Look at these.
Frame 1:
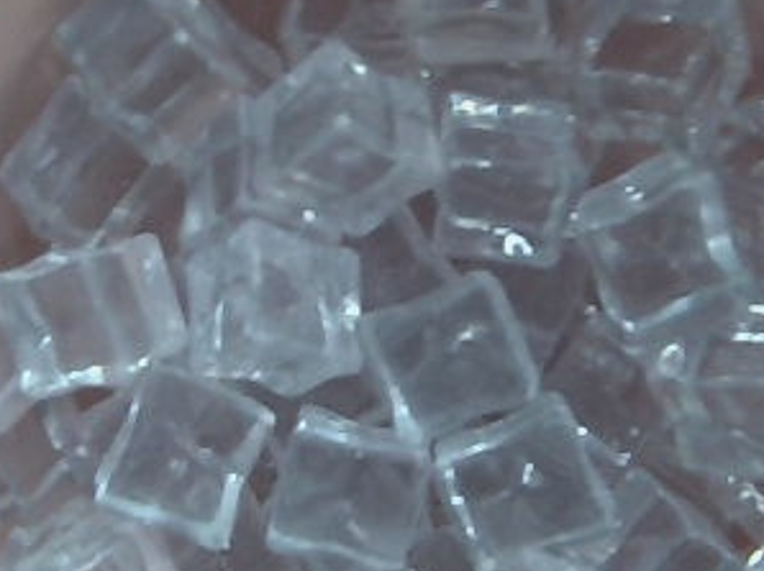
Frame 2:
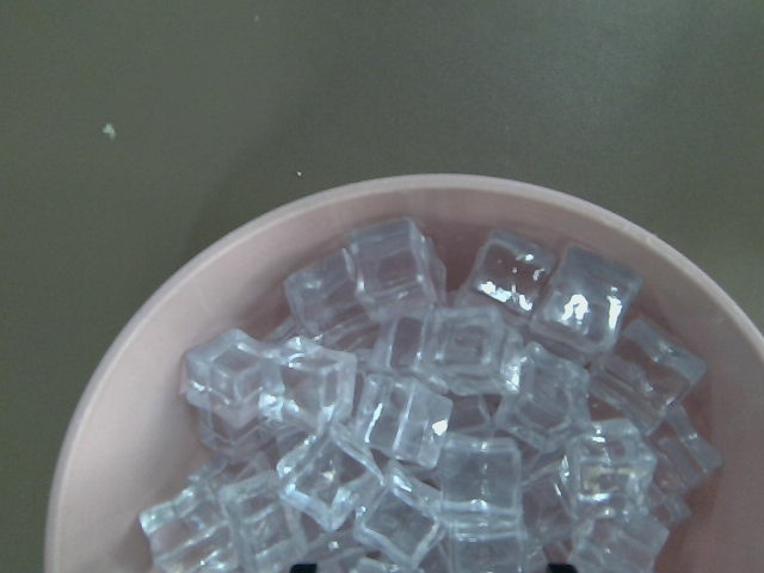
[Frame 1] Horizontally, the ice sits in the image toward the left.
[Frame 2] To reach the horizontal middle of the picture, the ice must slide left.
